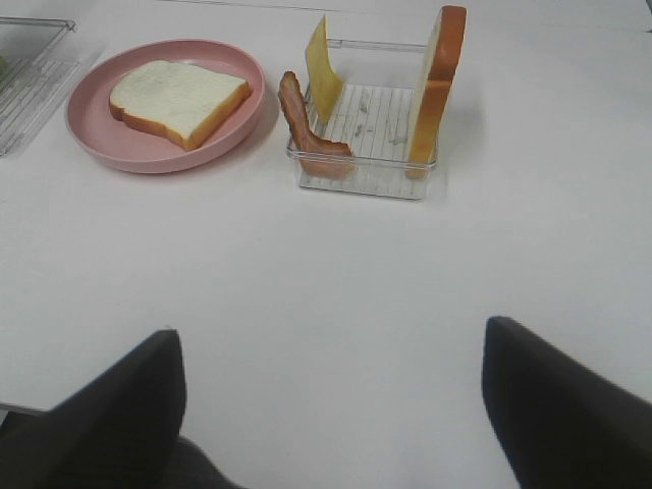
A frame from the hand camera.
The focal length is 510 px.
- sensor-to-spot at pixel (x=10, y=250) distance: 44.6 centimetres.
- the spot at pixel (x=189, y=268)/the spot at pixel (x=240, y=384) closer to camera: The spot at pixel (x=240, y=384).
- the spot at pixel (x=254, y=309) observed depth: 40.0 centimetres.
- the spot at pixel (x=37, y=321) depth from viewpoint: 40.0 centimetres.
